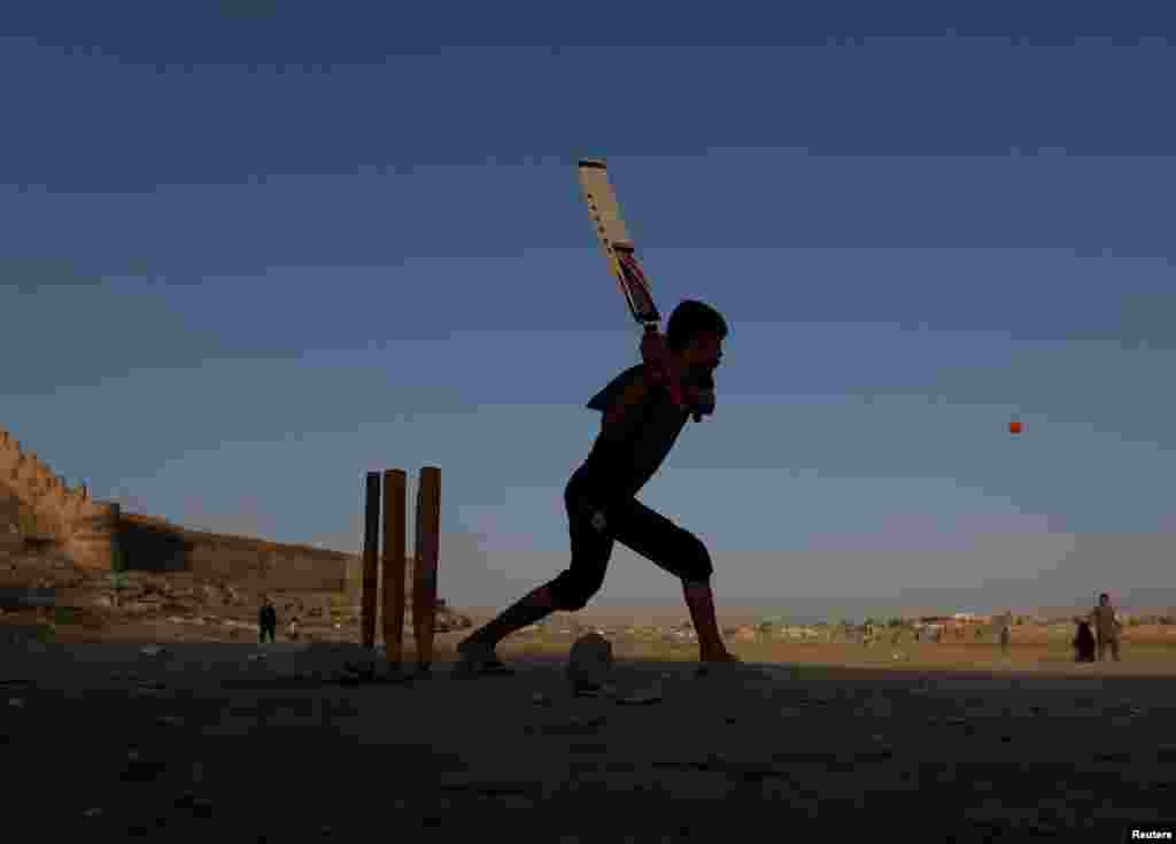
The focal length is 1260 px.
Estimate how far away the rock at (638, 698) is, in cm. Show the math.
Opposite edges: (616, 699), (661, 699)
Real size ≈ 20.1 cm
Apparent size = 661 − 616 = 45 px
Distance from the camera = focal length × real size ÷ apparent size = 1260 × 20.1 ÷ 45 = 562.8 cm
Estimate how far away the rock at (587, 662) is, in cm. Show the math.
Opposite edges: (590, 632), (590, 691)
Real size ≈ 31.9 cm
Apparent size = 691 − 632 = 59 px
Distance from the camera = focal length × real size ÷ apparent size = 1260 × 31.9 ÷ 59 = 681.3 cm
